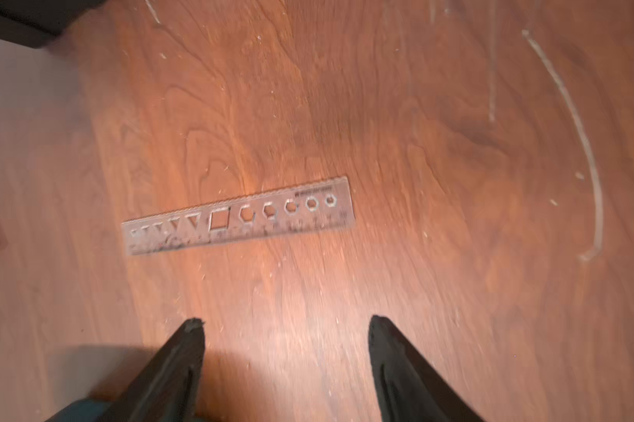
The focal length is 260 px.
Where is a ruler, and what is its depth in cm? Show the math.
Position in the image: (306, 207)
Opposite edges: (233, 199), (241, 239)
Span in the image = sqrt((241 - 233)^2 + (239 - 199)^2) = 41 px
Physical span ≈ 3.0 cm
Depth = focal length * physical span / span in the image = 260 * 3.0 / 41 = 19.0 cm
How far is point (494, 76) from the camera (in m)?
0.144
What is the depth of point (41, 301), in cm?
29.4
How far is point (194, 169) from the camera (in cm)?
21.3
